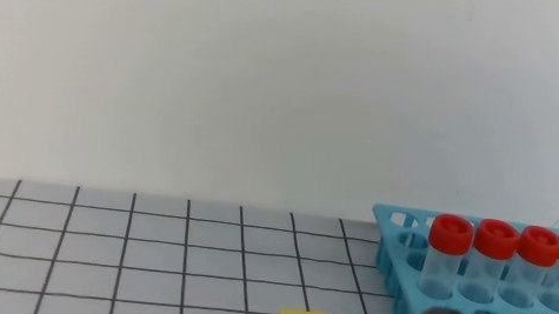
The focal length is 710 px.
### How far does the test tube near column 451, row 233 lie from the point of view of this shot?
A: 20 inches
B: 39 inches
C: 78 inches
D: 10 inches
A: 20 inches

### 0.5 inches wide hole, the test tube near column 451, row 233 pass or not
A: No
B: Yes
A: No

